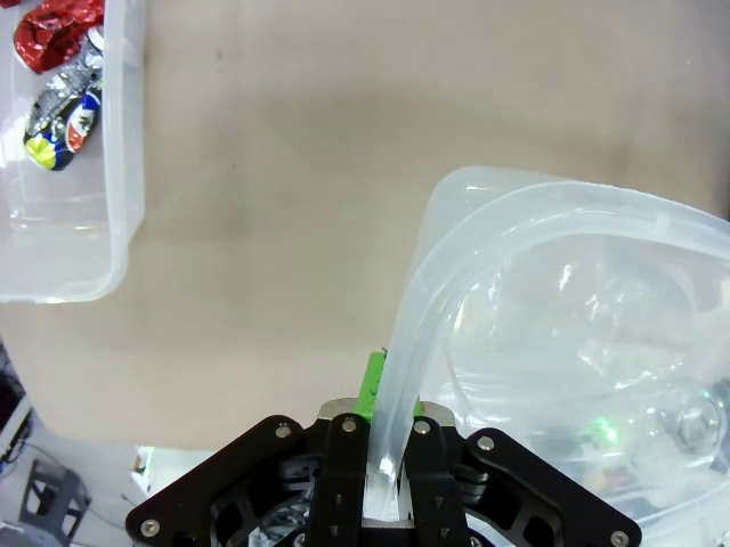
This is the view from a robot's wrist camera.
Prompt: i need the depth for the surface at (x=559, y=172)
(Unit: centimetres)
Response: 34.4

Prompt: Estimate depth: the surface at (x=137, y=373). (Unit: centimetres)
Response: 39.5

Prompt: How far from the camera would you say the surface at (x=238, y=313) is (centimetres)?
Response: 37.6

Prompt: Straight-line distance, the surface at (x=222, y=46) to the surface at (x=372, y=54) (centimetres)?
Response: 11.6

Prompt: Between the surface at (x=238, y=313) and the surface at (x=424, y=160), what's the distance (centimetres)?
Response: 21.8

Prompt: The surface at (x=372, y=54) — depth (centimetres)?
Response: 28.5

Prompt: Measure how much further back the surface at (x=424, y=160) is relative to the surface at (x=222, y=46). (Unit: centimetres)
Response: 6.0

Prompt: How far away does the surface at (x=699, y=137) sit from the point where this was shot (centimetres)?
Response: 33.6

